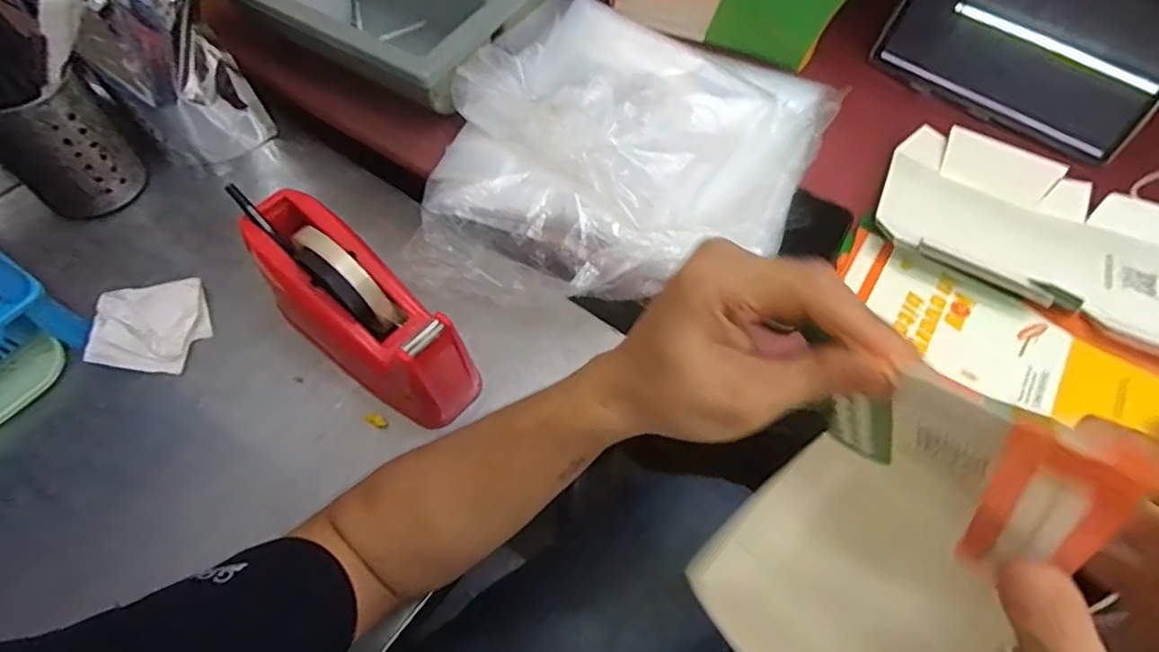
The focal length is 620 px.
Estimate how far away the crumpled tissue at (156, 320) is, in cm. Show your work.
Edges: (89, 332), (213, 332)
Real span ≈ 10.2 cm
Span in the image = 213 − 89 = 124 px
Depth = focal length × real span / span in the image = 620 × 10.2 / 124 = 51.0 cm
